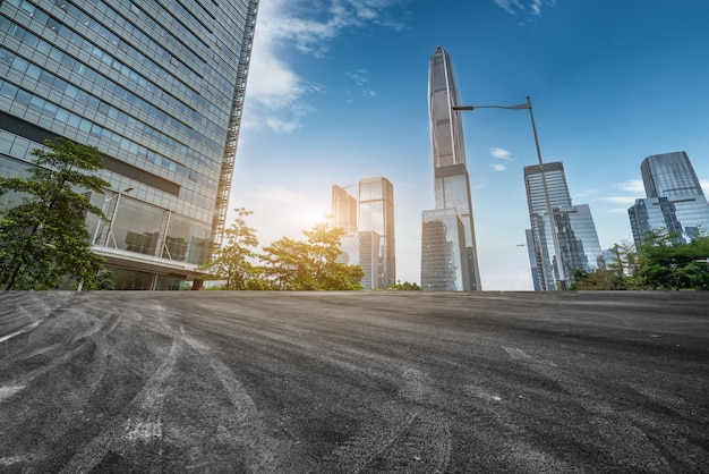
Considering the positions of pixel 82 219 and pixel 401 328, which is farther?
pixel 82 219

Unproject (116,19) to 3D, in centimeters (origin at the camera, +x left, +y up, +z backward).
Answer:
(3509, 3192, -4369)

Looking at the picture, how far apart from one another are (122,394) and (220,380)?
81cm

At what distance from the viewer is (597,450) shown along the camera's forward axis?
171 centimetres

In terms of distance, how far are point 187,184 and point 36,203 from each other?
34274 millimetres

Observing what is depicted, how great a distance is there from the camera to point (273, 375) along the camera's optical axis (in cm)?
305

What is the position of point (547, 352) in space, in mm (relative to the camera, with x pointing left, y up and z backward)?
(-2325, -1384, -3574)

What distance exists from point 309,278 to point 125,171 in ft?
111

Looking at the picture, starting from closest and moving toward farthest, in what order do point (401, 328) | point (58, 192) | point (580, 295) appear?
point (401, 328)
point (580, 295)
point (58, 192)

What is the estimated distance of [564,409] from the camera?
7.22 feet

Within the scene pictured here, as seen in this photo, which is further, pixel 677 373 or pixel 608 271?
pixel 608 271

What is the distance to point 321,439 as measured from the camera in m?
1.90

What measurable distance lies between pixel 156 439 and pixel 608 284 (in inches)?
2334

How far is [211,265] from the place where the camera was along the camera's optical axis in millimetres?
26688

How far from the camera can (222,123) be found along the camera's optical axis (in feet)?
194

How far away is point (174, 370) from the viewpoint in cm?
328

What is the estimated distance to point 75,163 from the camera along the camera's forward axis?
63.5ft

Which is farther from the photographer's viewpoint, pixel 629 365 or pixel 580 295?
pixel 580 295

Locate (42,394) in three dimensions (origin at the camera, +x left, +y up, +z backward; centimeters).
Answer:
(285, -143, -271)

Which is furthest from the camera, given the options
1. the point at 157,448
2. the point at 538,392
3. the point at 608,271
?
the point at 608,271

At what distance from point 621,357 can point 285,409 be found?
361 centimetres

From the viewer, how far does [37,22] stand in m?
35.2

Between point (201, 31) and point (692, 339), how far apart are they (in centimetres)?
7503
